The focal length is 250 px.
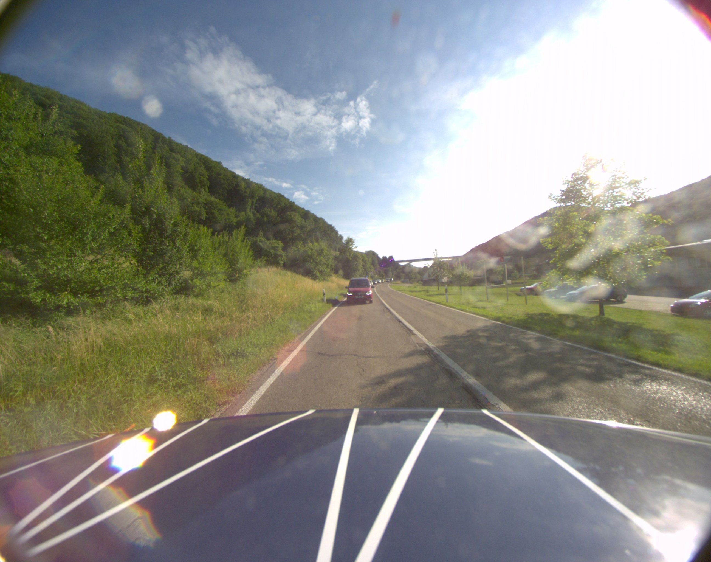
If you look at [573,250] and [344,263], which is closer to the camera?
[573,250]

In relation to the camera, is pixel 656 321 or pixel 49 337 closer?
pixel 49 337

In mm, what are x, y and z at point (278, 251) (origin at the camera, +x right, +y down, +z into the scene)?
(-15693, -6405, 49897)

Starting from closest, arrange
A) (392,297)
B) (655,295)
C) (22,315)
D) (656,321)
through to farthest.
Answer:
(22,315) → (656,321) → (392,297) → (655,295)

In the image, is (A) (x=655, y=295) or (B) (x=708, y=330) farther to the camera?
(A) (x=655, y=295)

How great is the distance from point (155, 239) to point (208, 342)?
492 cm

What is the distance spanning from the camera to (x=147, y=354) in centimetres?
443

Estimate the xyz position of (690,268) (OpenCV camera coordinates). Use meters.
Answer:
(38.05, -1.75, 28.51)

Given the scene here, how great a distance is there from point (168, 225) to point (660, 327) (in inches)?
753

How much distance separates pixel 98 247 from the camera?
660cm

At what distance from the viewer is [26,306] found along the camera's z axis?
4.83 m

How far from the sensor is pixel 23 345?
180 inches

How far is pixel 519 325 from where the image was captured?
8142mm

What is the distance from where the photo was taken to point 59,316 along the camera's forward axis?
5.87m

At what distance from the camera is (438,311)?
12.5 metres

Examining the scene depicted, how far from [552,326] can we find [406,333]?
19.6 ft

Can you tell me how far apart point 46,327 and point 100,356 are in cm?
299

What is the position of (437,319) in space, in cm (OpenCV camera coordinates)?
(315, 141, 980)

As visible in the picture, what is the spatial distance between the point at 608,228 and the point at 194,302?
57.0ft

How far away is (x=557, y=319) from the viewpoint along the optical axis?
422 inches

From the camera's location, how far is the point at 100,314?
6.60 meters

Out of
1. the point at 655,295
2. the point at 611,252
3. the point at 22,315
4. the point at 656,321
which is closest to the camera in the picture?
the point at 22,315

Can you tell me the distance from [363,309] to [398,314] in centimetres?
325
